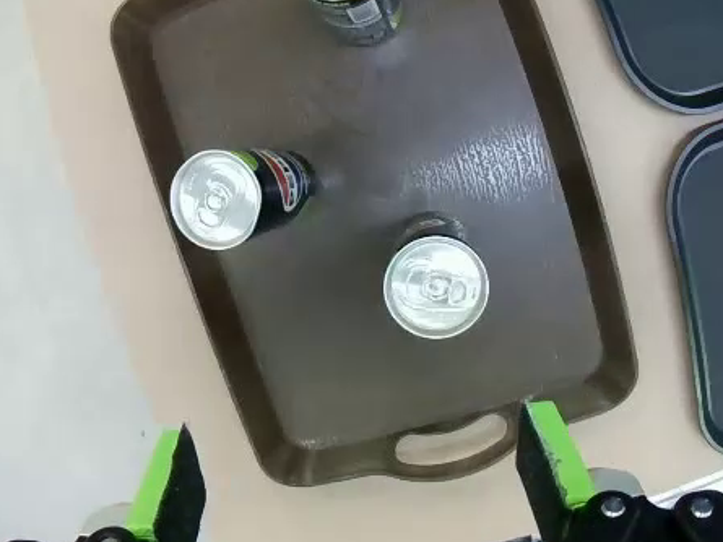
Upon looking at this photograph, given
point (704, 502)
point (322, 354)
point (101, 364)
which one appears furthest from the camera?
point (101, 364)

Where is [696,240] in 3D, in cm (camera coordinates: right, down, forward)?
(24.2, -2.0, 37.8)

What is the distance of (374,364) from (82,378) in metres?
0.365

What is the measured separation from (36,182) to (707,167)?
66.1 centimetres

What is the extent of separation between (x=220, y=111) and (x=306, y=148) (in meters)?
0.070

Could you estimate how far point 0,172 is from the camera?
2.085ft

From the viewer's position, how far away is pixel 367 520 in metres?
0.458

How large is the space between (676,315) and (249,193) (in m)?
0.313

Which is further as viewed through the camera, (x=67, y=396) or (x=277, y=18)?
(x=67, y=396)

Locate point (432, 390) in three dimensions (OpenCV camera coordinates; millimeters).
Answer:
(53, 88, 425)

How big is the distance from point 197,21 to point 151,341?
0.252 meters

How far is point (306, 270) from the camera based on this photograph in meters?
0.420

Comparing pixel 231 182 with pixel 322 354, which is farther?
pixel 322 354

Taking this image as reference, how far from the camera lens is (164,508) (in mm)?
109

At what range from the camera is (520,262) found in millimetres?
398

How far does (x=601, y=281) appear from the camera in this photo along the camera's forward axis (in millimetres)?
388

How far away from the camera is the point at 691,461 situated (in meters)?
0.411

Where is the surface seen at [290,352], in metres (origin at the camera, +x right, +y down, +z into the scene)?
(-0.053, 0.061, 0.435)

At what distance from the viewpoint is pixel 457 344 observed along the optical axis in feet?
1.363

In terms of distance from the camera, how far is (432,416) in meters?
0.429

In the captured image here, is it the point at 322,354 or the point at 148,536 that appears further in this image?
the point at 322,354

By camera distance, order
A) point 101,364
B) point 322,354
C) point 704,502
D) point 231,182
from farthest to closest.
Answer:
point 101,364 → point 322,354 → point 231,182 → point 704,502

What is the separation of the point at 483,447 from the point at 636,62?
0.300 metres
